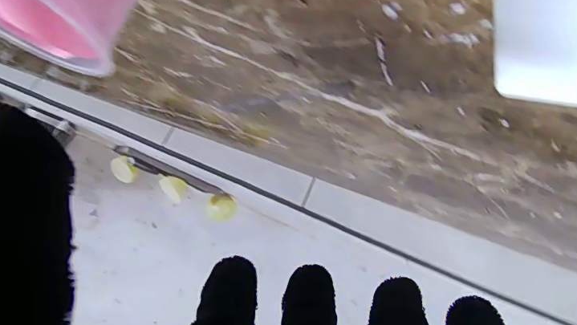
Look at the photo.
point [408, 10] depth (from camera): 7.5 in
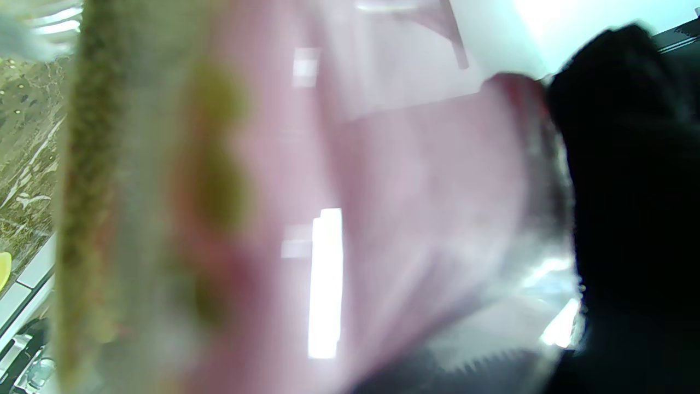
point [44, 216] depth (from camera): 13.8 in
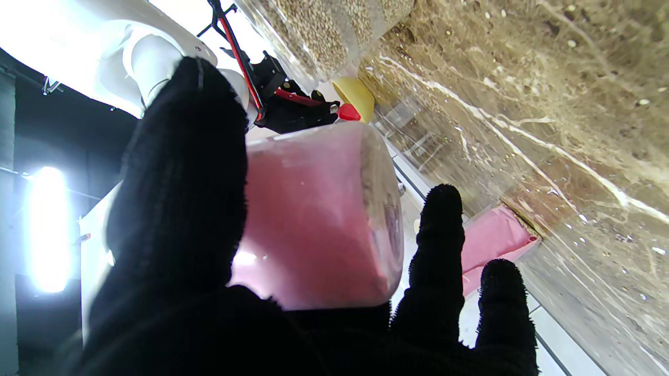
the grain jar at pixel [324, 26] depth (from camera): 5.6 in
